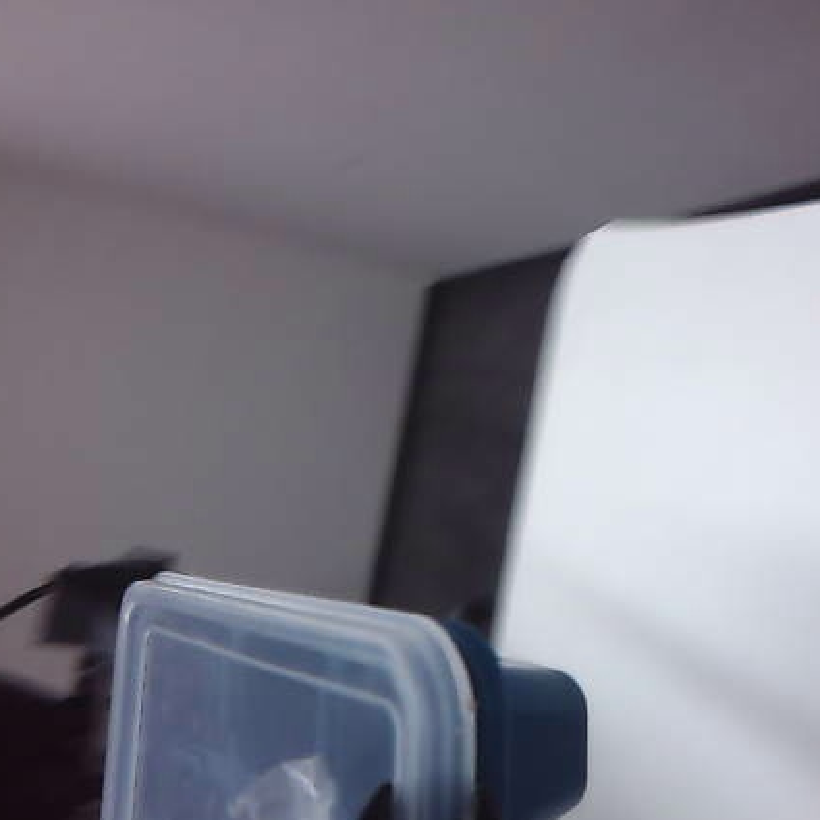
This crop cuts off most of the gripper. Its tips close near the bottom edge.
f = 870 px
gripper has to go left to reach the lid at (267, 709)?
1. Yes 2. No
1. Yes
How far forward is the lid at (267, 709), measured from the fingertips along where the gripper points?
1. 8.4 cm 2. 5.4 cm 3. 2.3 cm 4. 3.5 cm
4. 3.5 cm
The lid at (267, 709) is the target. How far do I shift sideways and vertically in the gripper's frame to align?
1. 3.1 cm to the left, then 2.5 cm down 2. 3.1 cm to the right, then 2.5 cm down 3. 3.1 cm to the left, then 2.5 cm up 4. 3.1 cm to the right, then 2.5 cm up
1. 3.1 cm to the left, then 2.5 cm down
